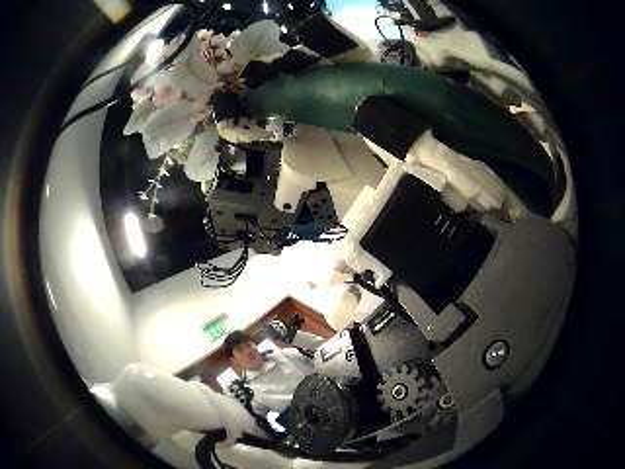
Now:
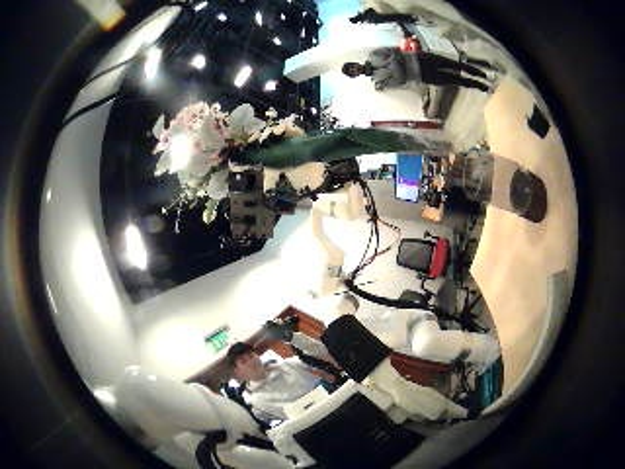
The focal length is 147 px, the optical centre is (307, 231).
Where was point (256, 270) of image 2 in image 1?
[257, 258]
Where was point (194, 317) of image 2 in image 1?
[192, 305]
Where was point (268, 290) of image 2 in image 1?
[267, 279]
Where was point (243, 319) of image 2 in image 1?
[241, 309]
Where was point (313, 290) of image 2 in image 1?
[313, 280]
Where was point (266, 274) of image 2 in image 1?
[266, 263]
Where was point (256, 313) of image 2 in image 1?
[255, 302]
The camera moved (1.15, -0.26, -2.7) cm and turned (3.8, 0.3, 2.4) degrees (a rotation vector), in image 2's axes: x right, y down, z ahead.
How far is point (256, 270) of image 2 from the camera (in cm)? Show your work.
Match in image 1: (257, 258)
Lens distortion: small
With the camera's turn undone = (257, 258) rotated by (-3.8, -0.3, -2.4) degrees = (257, 270)
Disparity in x = 257 - 256 = 1 px, too small to triangulate
Estimated depth ~ 237.0 cm
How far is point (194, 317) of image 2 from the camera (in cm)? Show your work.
Match in image 1: (192, 305)
Lens distortion: too large to triangulate
Estimated depth ~ 137.0 cm
